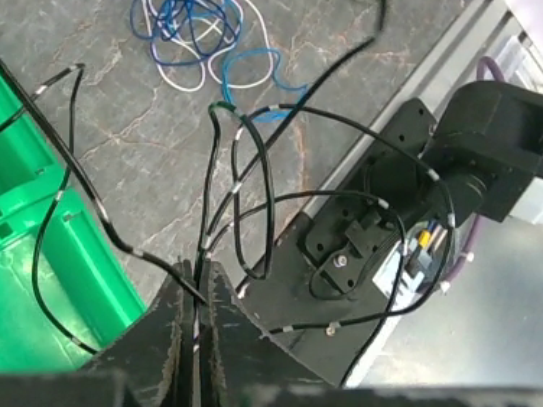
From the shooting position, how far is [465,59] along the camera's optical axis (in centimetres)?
60.8

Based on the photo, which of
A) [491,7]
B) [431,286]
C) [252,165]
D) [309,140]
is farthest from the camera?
[491,7]

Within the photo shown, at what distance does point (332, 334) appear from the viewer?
1.472ft

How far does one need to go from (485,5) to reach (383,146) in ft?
0.84

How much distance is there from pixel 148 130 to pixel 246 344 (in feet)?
1.06

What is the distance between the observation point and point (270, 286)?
0.43 meters

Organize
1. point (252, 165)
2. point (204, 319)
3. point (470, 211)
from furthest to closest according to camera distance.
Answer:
point (252, 165), point (470, 211), point (204, 319)

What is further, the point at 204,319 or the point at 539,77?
the point at 539,77

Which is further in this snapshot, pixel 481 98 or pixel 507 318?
pixel 507 318

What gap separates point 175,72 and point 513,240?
1.257 ft

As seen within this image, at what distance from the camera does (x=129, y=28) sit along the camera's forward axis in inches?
15.73

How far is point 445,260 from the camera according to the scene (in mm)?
514

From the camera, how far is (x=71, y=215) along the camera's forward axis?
1.017 ft

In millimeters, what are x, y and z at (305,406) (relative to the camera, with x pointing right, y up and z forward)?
(2, -12, 33)

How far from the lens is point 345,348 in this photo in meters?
0.45

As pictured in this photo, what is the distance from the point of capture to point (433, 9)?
23.43 inches

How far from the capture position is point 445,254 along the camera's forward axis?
0.51m

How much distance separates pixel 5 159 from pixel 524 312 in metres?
0.50

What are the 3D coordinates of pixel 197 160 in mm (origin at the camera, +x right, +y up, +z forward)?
(-55, 31, 413)

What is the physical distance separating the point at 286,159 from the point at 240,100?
2.36 inches

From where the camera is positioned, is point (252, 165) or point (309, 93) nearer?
point (252, 165)

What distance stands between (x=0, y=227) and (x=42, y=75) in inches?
5.55

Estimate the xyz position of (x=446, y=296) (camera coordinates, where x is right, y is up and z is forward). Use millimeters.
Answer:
(156, -84, 529)
